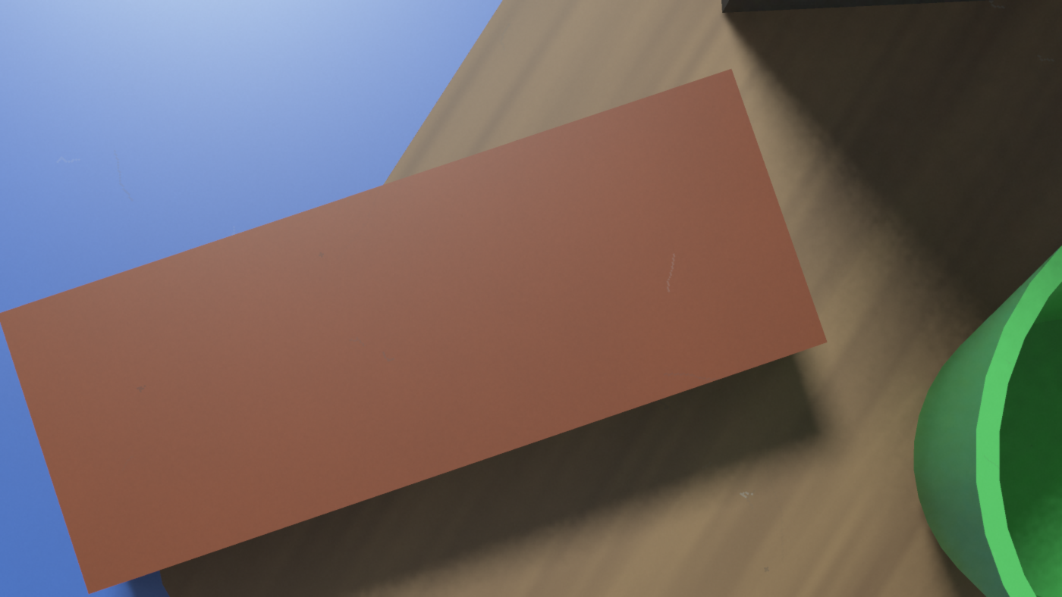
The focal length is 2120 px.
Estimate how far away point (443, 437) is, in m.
0.329
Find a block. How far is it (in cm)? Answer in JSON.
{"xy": [410, 330], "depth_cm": 33.0}
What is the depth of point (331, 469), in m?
0.328
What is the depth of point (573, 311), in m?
0.331
